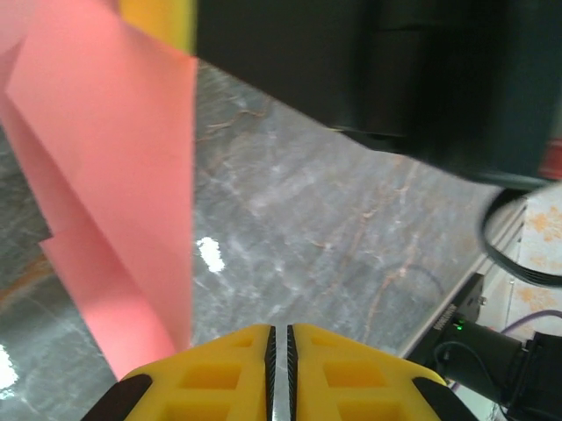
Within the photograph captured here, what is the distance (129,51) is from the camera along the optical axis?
0.096m

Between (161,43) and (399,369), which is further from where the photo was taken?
(161,43)

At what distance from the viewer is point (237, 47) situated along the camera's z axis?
0.066 m

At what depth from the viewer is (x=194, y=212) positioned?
122mm

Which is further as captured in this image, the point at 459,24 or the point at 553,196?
the point at 553,196

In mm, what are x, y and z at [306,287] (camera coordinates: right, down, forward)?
(15, 39, 178)

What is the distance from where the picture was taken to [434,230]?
28.6cm

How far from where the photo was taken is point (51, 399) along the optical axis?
10.2 centimetres

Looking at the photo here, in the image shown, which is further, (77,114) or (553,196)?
(553,196)

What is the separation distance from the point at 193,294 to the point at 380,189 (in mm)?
132

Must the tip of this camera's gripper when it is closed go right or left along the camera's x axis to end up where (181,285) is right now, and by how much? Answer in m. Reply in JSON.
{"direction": "left", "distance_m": 0.036}

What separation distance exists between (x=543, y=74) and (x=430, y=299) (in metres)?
0.314

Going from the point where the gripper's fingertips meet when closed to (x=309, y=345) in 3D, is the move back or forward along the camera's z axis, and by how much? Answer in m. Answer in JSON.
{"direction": "back", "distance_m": 0.018}

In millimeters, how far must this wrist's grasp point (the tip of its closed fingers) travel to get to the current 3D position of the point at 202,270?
48

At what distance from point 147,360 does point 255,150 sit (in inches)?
3.40

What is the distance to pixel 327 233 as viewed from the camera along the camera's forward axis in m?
0.181

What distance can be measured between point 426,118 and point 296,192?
0.093m

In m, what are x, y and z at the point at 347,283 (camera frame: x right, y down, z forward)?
(0.042, 0.043, 0.207)

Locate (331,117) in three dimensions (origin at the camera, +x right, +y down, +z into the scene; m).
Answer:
(0.011, -0.018, 0.067)

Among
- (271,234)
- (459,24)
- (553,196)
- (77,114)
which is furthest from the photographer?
(553,196)

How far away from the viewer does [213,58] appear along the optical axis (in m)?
0.068

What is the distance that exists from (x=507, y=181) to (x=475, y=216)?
36.0cm

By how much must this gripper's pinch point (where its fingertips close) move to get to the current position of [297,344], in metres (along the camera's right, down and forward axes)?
(0.003, -0.005, -0.018)

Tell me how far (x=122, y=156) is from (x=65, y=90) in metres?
0.022

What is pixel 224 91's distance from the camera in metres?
0.120

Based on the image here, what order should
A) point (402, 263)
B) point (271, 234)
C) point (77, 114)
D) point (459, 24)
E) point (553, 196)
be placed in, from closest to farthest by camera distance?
point (459, 24), point (77, 114), point (271, 234), point (402, 263), point (553, 196)

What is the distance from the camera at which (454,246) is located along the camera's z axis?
0.333m
